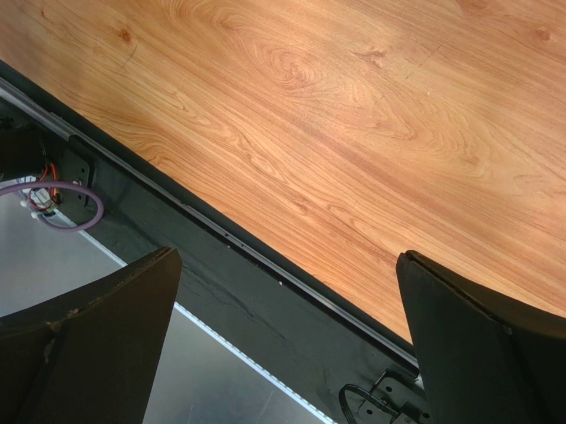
Give me the depth of the spot at pixel 390,244.
[a] 153 mm
[b] 334 mm
[c] 726 mm
b
Find the distance between the spot at pixel 38,324 and the camera.
[a] 151 mm
[b] 74 mm
b
What's the camera's distance to the spot at pixel 259,261?
[a] 411 mm
[b] 877 mm
a
So which is further, the spot at pixel 486,316 or the spot at pixel 462,202?
[a] the spot at pixel 486,316
[b] the spot at pixel 462,202
b
I need to know which of the spot at pixel 481,291 and the spot at pixel 413,25 is farther from the camera.
[a] the spot at pixel 413,25
[b] the spot at pixel 481,291
a
Give the 3D distance separating the spot at pixel 259,261 and the spot at pixel 486,316.
[a] 530 mm
[b] 338 mm
b
